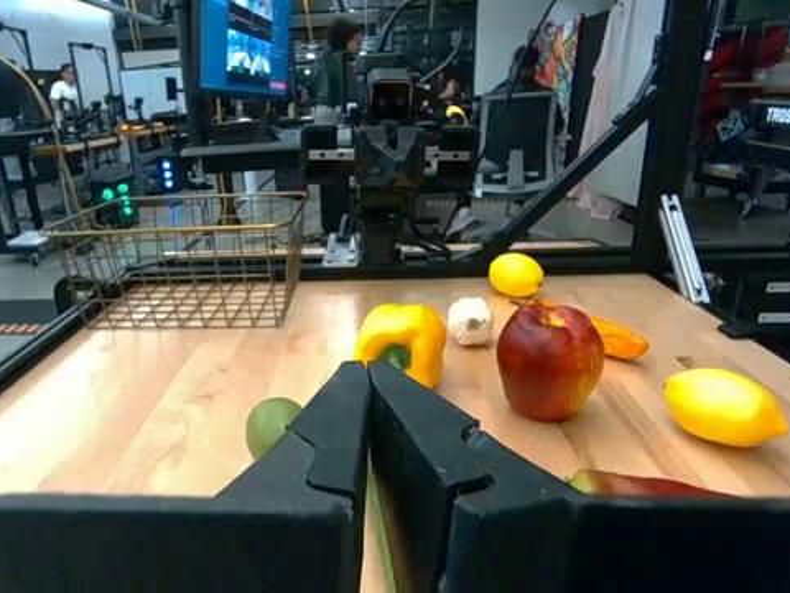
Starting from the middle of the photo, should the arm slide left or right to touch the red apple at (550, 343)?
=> Right.
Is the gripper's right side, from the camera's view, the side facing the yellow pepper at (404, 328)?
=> Yes.
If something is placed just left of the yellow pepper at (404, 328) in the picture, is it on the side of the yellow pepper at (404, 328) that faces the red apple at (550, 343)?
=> No.
